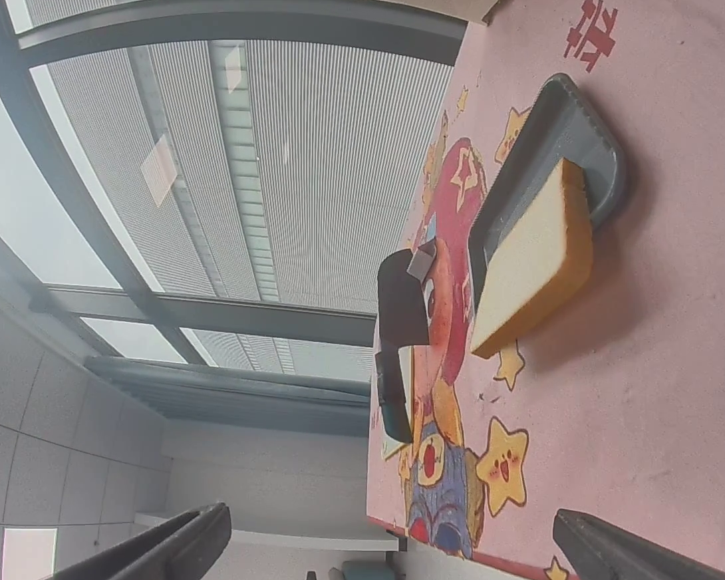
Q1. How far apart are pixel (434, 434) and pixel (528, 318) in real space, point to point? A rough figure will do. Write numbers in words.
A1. Twenty-five centimetres.

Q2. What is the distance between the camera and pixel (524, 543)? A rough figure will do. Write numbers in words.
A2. Fifteen centimetres.

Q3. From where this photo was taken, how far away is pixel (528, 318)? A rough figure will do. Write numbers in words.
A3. Fifteen centimetres.

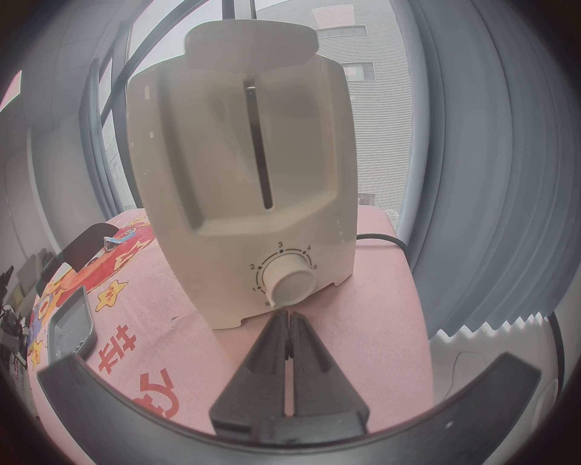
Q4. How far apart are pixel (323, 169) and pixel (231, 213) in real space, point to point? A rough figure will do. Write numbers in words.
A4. Five centimetres.

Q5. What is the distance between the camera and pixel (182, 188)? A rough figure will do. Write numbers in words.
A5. Six centimetres.

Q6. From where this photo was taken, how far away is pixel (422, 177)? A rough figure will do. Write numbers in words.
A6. Thirty-one centimetres.

